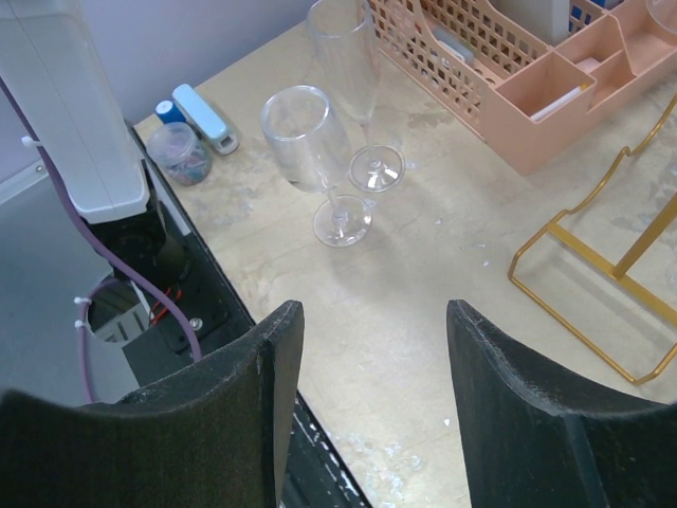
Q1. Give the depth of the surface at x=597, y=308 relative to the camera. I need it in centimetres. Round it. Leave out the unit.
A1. 42

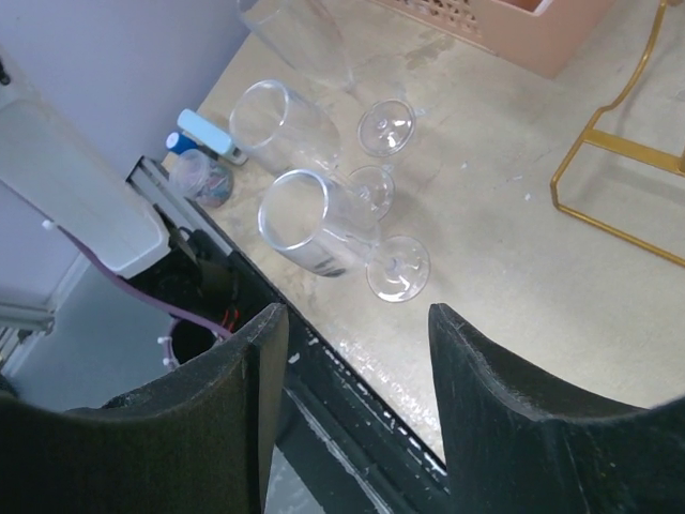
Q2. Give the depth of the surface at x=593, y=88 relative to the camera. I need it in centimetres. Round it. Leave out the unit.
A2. 41

